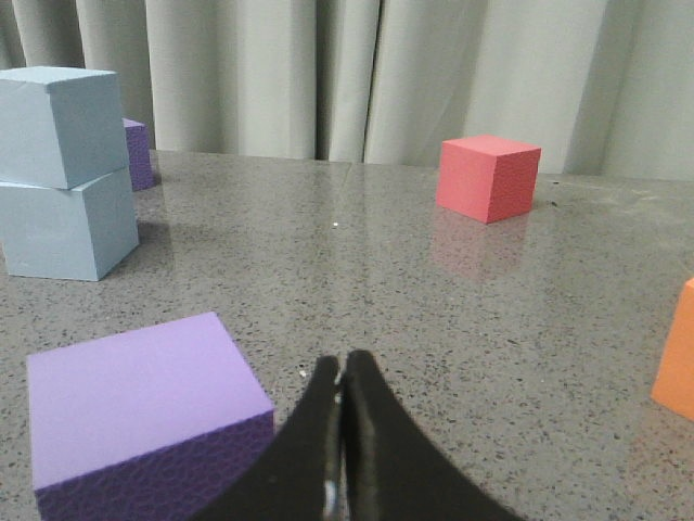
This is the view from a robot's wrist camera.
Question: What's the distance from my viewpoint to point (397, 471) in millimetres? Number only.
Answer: 72

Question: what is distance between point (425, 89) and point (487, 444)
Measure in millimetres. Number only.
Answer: 459

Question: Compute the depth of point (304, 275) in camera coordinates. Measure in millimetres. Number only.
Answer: 360

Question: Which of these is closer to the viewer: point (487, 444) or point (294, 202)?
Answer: point (487, 444)

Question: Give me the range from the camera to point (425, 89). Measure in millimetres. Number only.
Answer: 602

